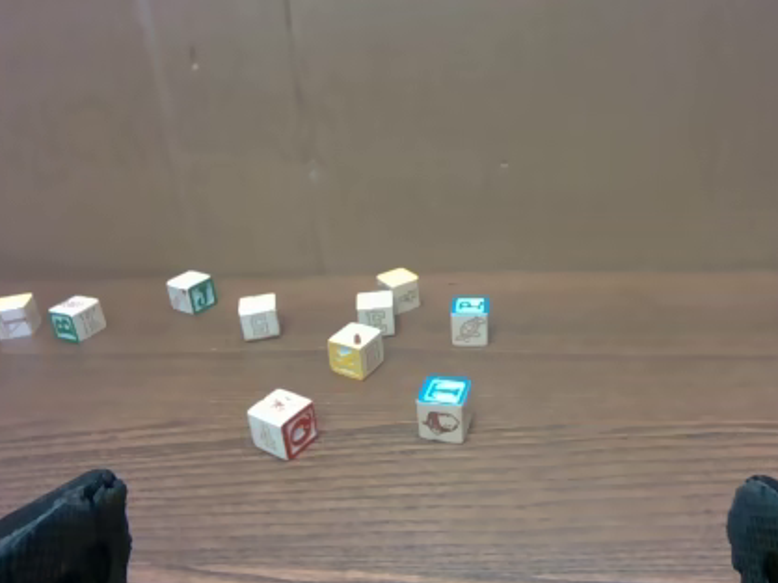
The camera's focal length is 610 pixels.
### To bring the pale end cube at 281,416 horizontally closer to the bee cube at 442,405, is moving it leftward in the image the wrong way?
yes

### To nest the pale end cube at 281,416 onto the bee cube at 442,405, which horizontal direction must the pale end cube at 281,416 move as the camera sees it: right or left?
right

